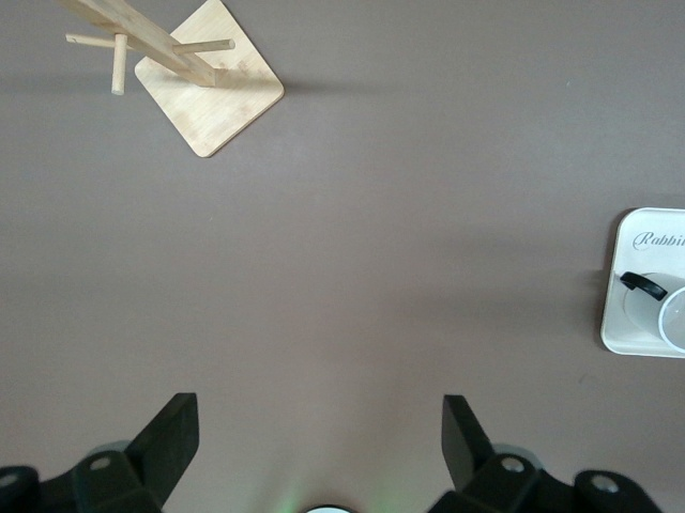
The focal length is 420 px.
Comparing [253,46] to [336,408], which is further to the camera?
[336,408]

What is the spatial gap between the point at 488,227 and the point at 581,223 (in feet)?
0.441

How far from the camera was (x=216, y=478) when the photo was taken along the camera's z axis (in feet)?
2.337

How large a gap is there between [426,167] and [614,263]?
31.1 cm

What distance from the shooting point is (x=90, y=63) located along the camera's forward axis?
59.8 centimetres

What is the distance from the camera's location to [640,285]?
546 millimetres

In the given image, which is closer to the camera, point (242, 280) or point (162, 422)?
point (162, 422)

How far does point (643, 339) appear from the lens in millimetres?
620

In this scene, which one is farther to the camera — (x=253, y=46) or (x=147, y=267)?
(x=147, y=267)

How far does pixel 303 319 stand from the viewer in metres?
0.650

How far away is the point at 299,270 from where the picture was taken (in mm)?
637

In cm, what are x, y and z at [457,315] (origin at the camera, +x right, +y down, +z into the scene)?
(17.1, 8.4, 63.6)

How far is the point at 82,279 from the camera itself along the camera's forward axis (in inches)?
25.93

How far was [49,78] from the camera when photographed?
60.5cm

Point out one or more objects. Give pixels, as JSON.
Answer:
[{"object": "cup", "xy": [673, 316]}]

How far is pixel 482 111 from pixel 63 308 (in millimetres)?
717

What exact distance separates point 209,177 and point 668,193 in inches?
26.22

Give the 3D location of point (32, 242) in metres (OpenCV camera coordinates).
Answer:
(-0.497, -0.030, 0.652)
